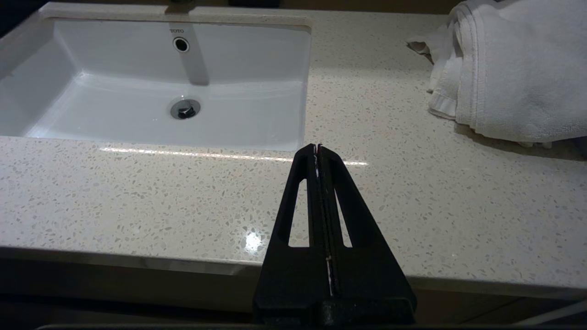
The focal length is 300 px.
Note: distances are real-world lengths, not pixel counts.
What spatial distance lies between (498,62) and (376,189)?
156 mm

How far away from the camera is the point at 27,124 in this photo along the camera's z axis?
0.485 m

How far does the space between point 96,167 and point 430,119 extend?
0.334 meters

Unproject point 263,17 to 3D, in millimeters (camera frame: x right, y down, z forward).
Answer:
(-52, -249, 490)

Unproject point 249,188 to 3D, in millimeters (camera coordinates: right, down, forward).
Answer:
(-39, 19, 248)

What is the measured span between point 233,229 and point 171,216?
0.053 meters

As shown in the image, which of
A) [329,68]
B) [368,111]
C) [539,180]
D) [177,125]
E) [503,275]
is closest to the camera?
[503,275]

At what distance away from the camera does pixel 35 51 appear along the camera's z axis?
501 mm

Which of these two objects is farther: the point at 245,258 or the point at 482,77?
the point at 482,77

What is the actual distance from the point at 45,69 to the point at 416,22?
63.6 centimetres

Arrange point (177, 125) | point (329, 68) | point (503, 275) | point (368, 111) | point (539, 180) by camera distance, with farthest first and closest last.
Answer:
point (177, 125), point (329, 68), point (368, 111), point (539, 180), point (503, 275)

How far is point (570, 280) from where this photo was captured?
0.644 ft

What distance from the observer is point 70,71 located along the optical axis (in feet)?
1.846

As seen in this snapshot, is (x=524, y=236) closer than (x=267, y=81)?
Yes

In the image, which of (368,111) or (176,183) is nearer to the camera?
(176,183)

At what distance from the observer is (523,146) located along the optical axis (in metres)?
0.280

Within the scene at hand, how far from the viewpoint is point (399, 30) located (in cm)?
44.1

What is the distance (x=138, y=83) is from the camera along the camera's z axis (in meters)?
0.582

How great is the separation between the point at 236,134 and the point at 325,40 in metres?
0.203

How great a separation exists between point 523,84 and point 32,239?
41.5cm

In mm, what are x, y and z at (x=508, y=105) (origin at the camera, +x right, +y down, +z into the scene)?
(184, -52, 253)

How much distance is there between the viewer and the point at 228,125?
51.1cm

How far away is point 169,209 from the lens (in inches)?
9.22
